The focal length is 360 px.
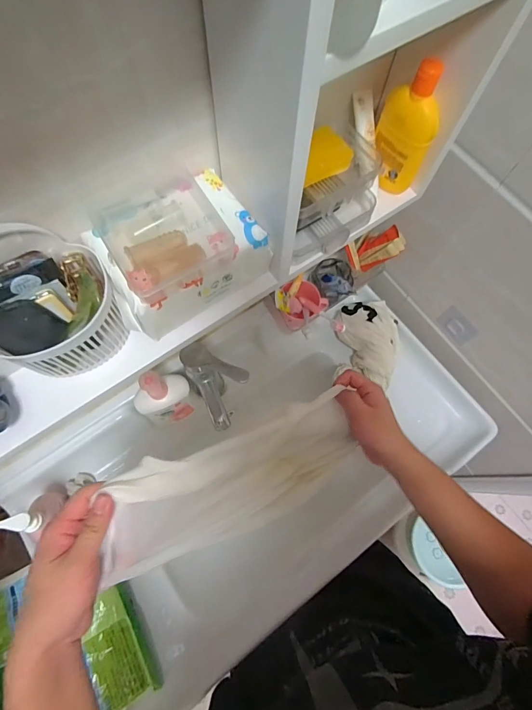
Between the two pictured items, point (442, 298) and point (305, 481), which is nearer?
point (305, 481)

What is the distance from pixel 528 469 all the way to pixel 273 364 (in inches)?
21.33

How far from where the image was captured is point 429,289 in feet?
2.230

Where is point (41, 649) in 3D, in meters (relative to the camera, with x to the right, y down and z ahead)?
(-0.176, 0.232, 0.284)

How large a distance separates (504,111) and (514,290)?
0.234 m

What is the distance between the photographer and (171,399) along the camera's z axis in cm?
61.6

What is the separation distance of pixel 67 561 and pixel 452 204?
634 millimetres

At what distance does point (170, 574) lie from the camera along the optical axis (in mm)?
633

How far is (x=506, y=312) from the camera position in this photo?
0.560 metres

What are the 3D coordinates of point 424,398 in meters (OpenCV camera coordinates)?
(0.317, 0.087, 0.722)

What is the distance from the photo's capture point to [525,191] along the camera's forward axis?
0.444 meters

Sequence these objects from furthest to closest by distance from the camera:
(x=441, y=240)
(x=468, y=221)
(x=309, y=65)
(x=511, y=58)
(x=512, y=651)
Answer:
(x=441, y=240), (x=468, y=221), (x=511, y=58), (x=512, y=651), (x=309, y=65)

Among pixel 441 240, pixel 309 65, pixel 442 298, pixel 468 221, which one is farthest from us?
pixel 442 298

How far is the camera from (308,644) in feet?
1.580

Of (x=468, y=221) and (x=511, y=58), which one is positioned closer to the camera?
(x=511, y=58)

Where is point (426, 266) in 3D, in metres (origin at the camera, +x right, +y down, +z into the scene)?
(0.290, -0.159, 0.654)

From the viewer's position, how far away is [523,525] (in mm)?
1376

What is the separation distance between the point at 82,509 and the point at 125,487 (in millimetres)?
41

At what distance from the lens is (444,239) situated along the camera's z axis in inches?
22.81

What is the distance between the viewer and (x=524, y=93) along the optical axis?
1.307 feet

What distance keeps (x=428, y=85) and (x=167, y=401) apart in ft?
1.768

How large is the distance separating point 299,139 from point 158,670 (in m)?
0.746

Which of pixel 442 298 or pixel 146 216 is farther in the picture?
pixel 442 298
